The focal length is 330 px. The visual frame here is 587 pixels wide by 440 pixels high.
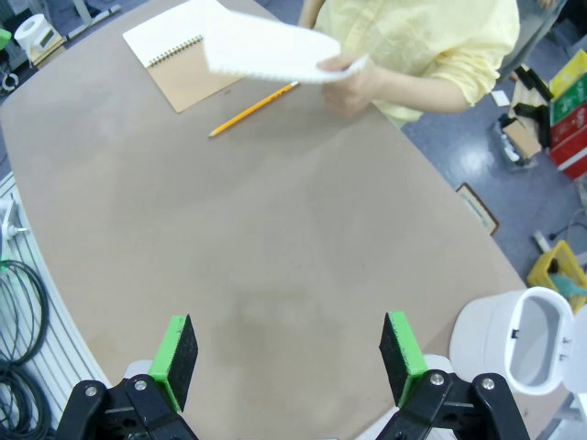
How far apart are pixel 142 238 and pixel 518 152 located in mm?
1861

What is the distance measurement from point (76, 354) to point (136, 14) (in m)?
0.720

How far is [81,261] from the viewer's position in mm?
424

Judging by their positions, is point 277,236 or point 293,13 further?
point 293,13

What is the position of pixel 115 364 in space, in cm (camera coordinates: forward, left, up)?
(38.9, 24.8, -18.8)

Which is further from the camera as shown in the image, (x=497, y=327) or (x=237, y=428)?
(x=237, y=428)

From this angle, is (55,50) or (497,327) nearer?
(497,327)

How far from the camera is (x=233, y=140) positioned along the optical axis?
1.623 feet

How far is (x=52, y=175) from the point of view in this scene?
1.497 feet

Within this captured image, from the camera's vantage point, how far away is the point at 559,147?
1.560 m

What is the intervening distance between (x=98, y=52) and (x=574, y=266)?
207.2 centimetres

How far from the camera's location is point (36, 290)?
52.5cm

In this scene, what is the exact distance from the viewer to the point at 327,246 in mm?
461

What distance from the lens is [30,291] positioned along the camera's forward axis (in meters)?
0.523

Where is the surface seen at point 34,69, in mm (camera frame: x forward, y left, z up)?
(1537, 1726, 1059)

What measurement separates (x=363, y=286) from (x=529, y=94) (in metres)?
2.339

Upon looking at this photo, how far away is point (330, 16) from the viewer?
570 millimetres
